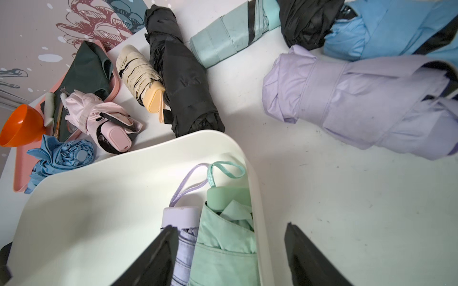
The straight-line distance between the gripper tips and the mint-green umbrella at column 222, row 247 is 6.8 centimetres.
